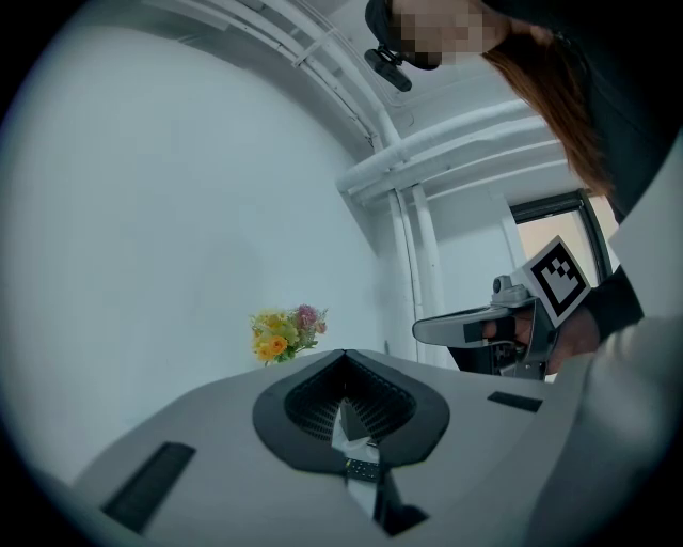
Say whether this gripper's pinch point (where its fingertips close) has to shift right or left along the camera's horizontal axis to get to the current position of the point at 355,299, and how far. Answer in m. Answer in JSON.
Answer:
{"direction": "right", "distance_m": 0.081}

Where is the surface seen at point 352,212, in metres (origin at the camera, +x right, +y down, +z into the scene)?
(0.082, -0.490, 1.258)

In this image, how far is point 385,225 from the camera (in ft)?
4.749

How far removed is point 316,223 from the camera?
903mm

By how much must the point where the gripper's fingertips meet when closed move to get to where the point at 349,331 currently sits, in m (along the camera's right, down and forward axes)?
(0.034, 0.315, 0.848)

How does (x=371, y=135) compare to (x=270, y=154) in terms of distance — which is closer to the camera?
(x=270, y=154)

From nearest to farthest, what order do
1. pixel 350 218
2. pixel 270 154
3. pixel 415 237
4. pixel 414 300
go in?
pixel 270 154 < pixel 414 300 < pixel 415 237 < pixel 350 218

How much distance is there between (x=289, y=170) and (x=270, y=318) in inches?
32.32

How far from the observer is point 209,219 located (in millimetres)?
466

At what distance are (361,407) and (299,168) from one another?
3.600ft

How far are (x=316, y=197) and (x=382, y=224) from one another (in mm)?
755

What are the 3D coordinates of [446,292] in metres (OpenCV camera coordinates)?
(0.764, 0.147, 1.059)

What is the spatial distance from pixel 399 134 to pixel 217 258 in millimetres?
1761

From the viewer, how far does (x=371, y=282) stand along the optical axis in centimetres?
128.2

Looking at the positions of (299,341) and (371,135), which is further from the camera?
(371,135)

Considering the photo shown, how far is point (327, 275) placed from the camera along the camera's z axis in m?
0.898

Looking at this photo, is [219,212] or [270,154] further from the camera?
[270,154]

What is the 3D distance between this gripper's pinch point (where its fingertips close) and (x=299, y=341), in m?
0.355

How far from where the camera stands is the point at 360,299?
3.627 ft

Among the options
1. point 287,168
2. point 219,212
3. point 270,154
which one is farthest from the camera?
point 287,168

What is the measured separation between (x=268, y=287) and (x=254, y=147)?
0.707 metres

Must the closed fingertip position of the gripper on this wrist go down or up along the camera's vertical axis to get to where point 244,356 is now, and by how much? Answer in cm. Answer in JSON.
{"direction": "down", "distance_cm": 24.6}

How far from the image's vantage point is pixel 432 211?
3.895ft

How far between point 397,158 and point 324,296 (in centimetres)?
95.6

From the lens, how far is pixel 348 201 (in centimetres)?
123.4

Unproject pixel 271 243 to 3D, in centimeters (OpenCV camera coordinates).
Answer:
(-31.0, -12.8, 66.2)

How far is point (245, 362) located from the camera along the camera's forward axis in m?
0.479
